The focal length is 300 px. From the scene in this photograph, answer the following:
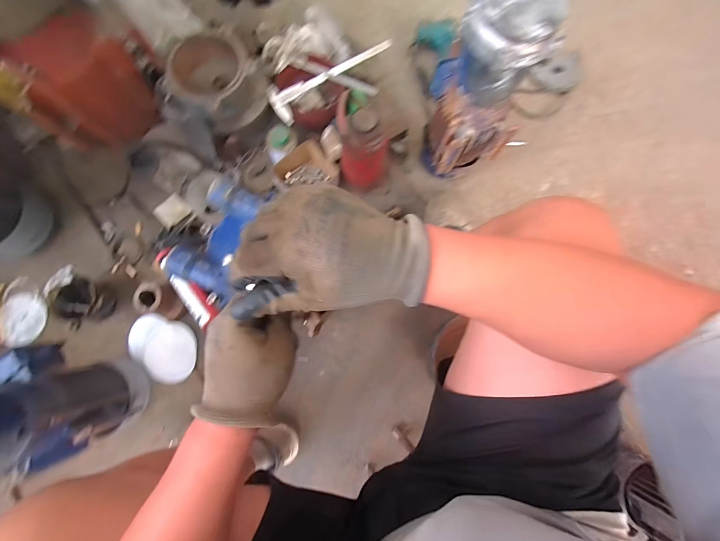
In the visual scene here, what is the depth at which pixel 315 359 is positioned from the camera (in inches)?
32.39

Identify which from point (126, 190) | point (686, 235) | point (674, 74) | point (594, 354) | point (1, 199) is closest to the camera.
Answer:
point (594, 354)

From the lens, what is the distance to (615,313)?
225mm

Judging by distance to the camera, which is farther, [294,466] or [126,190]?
[126,190]

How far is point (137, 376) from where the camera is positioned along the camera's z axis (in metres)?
0.748

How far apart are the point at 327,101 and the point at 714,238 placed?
134.7 centimetres

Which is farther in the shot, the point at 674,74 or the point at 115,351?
the point at 674,74

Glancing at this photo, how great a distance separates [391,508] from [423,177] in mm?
912

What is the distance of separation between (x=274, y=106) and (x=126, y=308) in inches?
27.75

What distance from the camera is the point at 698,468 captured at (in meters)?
0.182

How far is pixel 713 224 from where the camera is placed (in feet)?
3.291

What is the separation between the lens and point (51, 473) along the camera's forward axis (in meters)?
0.636

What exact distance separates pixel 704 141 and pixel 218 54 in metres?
1.544

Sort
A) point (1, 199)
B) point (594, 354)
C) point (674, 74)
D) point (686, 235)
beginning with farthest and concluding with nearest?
point (674, 74) → point (686, 235) → point (1, 199) → point (594, 354)

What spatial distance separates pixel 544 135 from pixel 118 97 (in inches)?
49.46

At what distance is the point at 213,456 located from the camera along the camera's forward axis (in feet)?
0.824

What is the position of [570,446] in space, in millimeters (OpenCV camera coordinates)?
(226, 188, 325)

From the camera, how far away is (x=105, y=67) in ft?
2.269

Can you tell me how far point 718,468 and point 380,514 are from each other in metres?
0.316

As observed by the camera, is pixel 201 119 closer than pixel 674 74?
Yes

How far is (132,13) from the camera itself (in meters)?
0.714

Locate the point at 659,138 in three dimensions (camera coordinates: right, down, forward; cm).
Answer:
(104.4, -45.8, 105.3)

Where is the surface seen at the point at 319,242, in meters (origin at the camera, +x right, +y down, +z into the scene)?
(-0.027, -0.019, 0.203)
